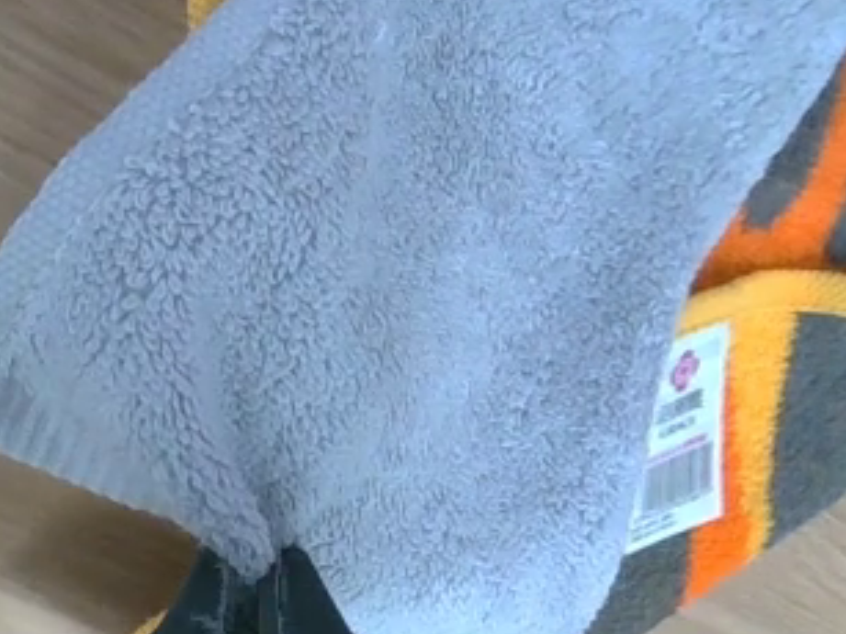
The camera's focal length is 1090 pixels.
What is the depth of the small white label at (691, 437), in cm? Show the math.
True size: about 4.5 cm
Edge pixels: (673, 533), (714, 325)
Size in pixels = sqrt((714 - 673)^2 + (533 - 325)^2) = 212 px
Distance from the camera = focal length * true size / size in pixels = 1090 * 4.5 / 212 = 23.1 cm
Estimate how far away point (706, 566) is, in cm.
24.1
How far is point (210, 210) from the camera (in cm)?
14.7
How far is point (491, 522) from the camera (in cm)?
18.4
